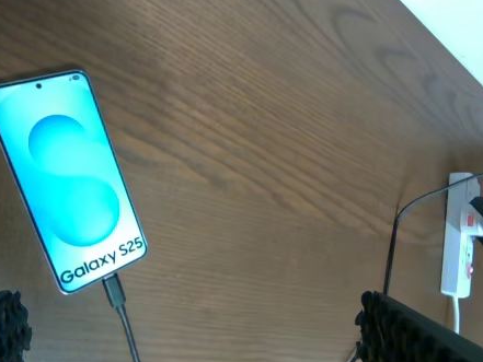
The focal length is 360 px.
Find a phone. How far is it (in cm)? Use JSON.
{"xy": [44, 107], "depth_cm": 23.8}
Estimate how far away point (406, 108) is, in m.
0.54
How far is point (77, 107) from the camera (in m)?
0.25
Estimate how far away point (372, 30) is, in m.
0.49
